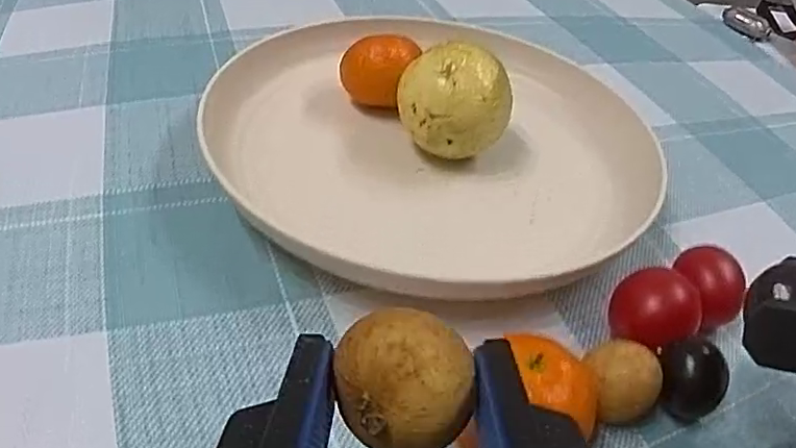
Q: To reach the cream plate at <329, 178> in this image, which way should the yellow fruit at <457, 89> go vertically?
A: down
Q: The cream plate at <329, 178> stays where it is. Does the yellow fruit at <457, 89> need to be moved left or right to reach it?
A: left
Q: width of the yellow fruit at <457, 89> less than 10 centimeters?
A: yes
